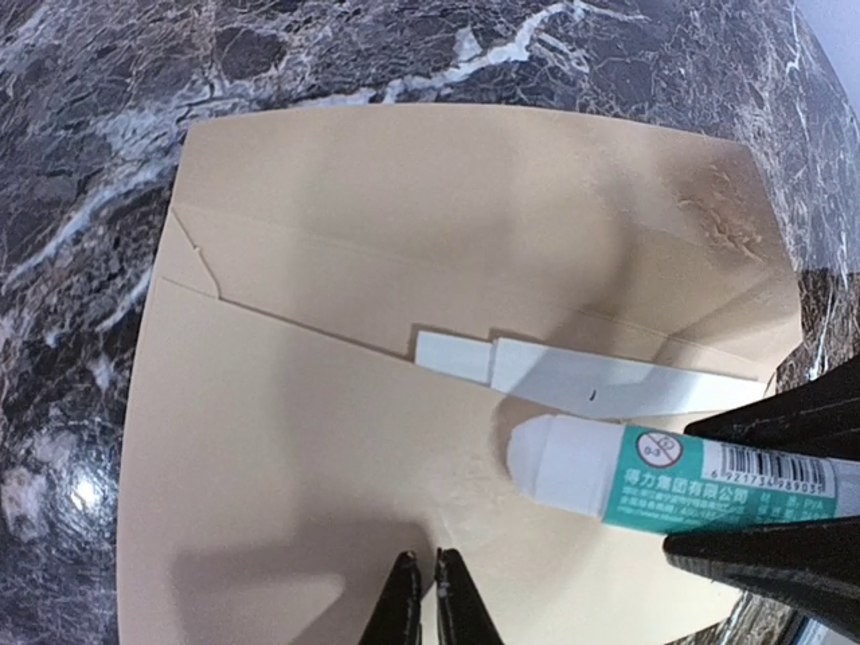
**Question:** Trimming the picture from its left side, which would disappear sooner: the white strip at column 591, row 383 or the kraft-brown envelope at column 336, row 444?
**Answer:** the kraft-brown envelope

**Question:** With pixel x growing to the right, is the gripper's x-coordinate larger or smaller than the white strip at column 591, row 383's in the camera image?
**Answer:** smaller

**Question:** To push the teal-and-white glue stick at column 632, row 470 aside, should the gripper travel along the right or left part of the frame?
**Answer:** right

